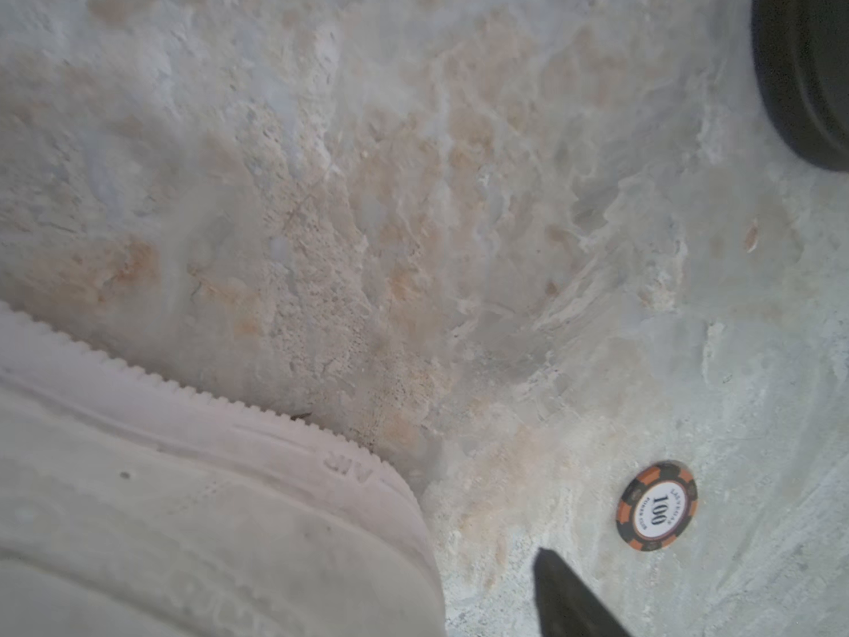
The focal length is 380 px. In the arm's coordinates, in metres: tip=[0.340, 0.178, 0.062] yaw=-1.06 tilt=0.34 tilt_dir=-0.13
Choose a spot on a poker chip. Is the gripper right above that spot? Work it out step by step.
Poker chip: pixel (657, 506)
Spot straight below the gripper: (376, 476)
Offset right in the picture ≈ 0.131 m
Offset up in the picture ≈ -0.031 m
Picture right, in the arm's axes = (cos(yaw), sin(yaw)) = (cos(-1.06), sin(-1.06)) = (0.489, -0.872)
Picture up, in the arm's axes = (-sin(yaw), cos(yaw)) = (0.872, 0.489)
Move = offset right · picture right + offset up · picture up = 0.131 · (0.489, -0.872) + (-0.031) · (0.872, 0.489) = (0.037, -0.129) m
New position = tip + move = (0.340, 0.178) + (0.037, -0.129) = (0.377, 0.049) m
Distance to move = √(0.037² + (-0.129)²) = 0.134 m
Lined up (within 0.02 m)? 0.134 ≥ 0.02, so no
